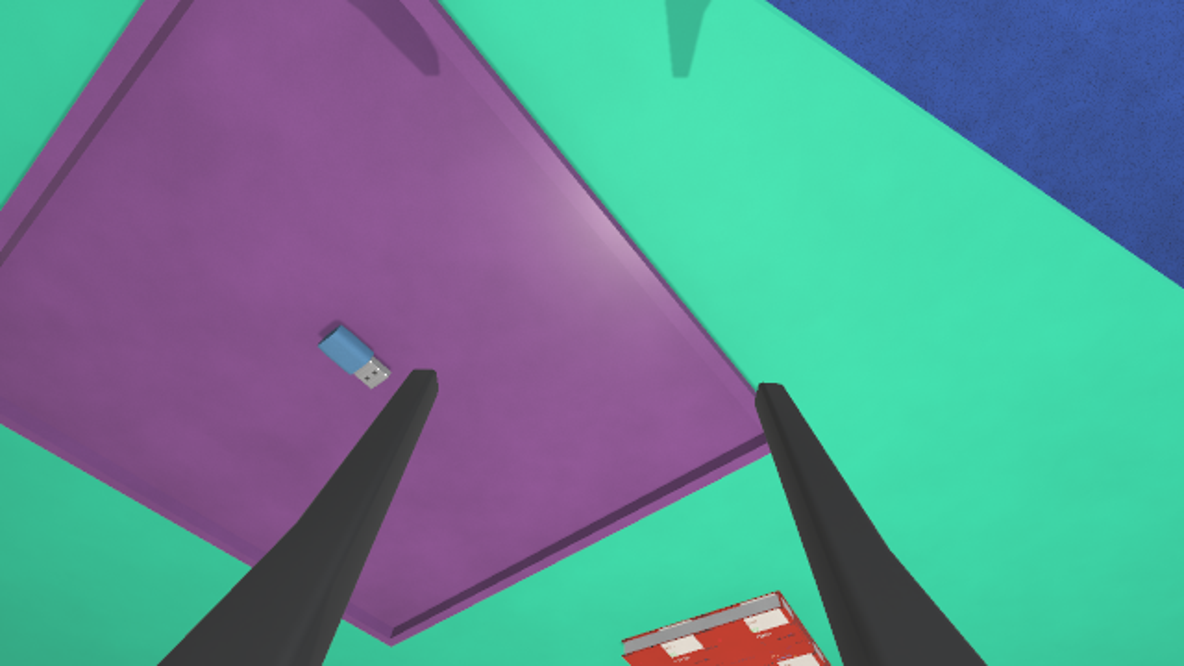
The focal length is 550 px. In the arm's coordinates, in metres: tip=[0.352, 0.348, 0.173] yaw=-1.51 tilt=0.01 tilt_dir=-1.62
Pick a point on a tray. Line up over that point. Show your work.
Tray: pixel (382, 232)
Where the gripper would land: (599, 195)
Offset right in the picture ≈ -0.089 m
Offset up in the picture ≈ -0.018 m
Picture right, in the arm's axes = (cos(yaw), sin(yaw)) = (cos(-1.51), sin(-1.51)) = (0.061, -0.998)
Picture up, in the arm's axes = (-sin(yaw), cos(yaw)) = (0.998, 0.061)
Move = offset right × picture right + offset up × picture up = -0.089 × (0.061, -0.998) + (-0.018) × (0.998, 0.061) = (-0.023, 0.088) m
New position = tip + move = (0.352, 0.348) + (-0.023, 0.088) = (0.329, 0.436) m
Length of the move = √((-0.023)² + 0.088²) = 0.091 m
Lined up before the move (within 0.02 m)? 0.091 ≥ 0.02, so no
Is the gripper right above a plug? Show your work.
Plug: pixel (354, 356)
Where the gripper would land: (599, 195)
Offset right in the picture ≈ -0.109 m
Offset up in the picture ≈ -0.074 m
Picture right, in the arm's axes = (cos(yaw), sin(yaw)) = (cos(-1.51), sin(-1.51)) = (0.061, -0.998)
Picture up, in the arm's axes = (-sin(yaw), cos(yaw)) = (0.998, 0.061)
Move = offset right × picture right + offset up × picture up = -0.109 × (0.061, -0.998) + (-0.074) × (0.998, 0.061) = (-0.081, 0.104) m
New position = tip + move = (0.352, 0.348) + (-0.081, 0.104) = (0.271, 0.452) m
Length of the move = √((-0.081)² + 0.104²) = 0.132 m
Lined up (within 0.02 m)? 0.132 ≥ 0.02, so no
